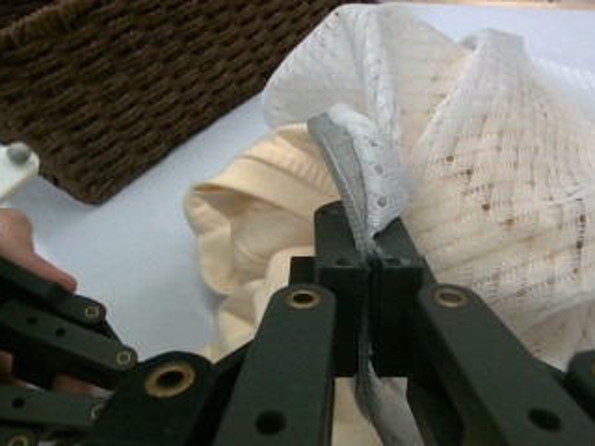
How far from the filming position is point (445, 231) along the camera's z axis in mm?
121

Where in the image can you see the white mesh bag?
(532, 175)

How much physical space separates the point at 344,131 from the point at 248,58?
10.82 inches

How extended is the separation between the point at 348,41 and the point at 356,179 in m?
0.087

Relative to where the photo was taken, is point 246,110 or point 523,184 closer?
point 523,184

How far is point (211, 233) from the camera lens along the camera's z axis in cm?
21.4

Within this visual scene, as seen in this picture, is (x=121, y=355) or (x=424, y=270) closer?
(x=424, y=270)

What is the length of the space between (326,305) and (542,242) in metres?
0.087

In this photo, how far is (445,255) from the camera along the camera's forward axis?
117 millimetres

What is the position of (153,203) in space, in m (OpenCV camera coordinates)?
(-0.105, -0.014, 0.305)

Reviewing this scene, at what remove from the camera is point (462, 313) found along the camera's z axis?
2.66 inches

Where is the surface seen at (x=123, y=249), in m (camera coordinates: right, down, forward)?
(-0.115, 0.018, 0.278)

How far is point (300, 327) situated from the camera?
0.215 feet

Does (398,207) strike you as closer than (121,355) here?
Yes

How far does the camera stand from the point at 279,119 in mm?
186

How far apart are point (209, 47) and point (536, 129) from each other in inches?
10.23

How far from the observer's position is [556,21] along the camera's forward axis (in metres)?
0.321

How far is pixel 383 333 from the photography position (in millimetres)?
82
